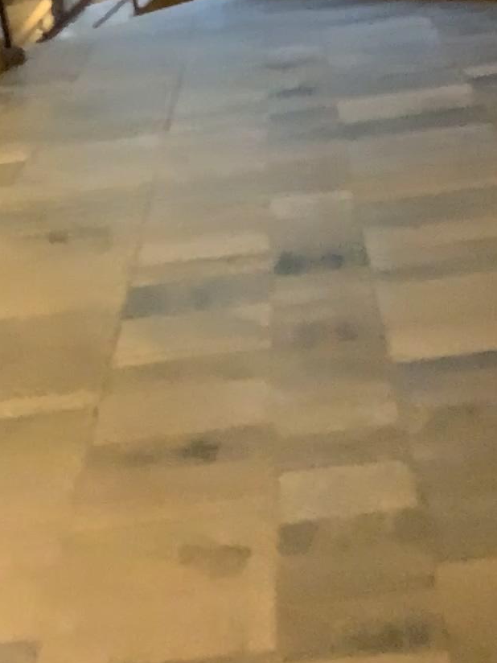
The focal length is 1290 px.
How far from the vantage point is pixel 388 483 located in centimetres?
281

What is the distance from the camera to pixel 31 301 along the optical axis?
407 centimetres

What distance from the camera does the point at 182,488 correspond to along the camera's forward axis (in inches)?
115

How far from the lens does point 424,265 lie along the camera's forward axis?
3842 millimetres

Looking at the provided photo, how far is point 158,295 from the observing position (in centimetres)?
394

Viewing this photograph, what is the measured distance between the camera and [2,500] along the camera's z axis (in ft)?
9.80

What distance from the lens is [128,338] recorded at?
370cm

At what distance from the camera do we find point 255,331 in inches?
142
